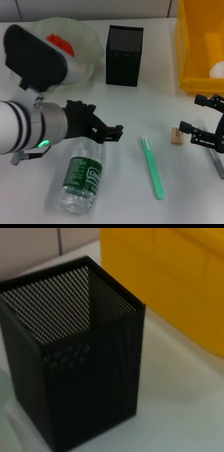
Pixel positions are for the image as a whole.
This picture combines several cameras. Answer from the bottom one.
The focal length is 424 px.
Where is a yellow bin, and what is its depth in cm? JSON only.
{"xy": [197, 254], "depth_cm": 33.1}
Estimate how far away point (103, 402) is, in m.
0.29
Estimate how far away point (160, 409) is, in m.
0.34
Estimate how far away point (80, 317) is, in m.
0.32
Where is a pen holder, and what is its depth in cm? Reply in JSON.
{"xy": [71, 372], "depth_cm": 25.5}
